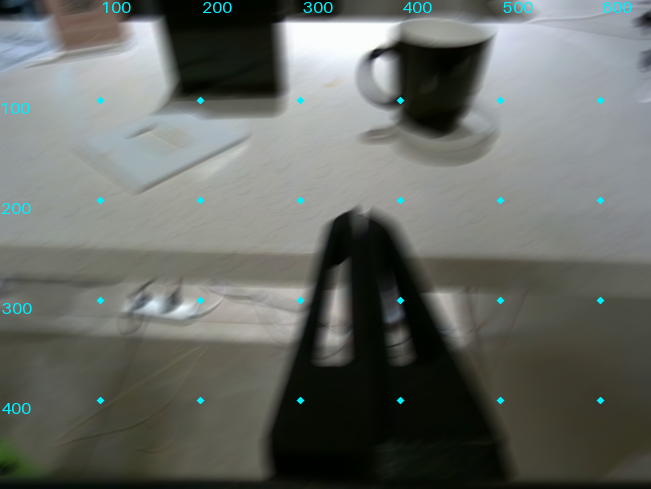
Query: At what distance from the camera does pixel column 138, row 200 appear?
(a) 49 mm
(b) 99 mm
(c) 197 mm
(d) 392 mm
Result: d
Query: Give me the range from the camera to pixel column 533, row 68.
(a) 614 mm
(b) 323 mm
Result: a
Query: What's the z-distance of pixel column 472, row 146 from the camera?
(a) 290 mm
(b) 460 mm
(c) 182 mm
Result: b
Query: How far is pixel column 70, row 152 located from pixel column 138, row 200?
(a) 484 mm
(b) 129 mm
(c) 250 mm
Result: b
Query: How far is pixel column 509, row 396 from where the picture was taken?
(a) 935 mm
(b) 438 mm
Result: a
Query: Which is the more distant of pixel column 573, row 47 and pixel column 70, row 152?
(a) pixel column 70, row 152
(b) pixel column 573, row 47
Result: b
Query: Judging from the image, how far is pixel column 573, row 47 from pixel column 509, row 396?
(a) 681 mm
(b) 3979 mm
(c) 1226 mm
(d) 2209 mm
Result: a
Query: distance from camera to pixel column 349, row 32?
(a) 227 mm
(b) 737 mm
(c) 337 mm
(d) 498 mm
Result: b
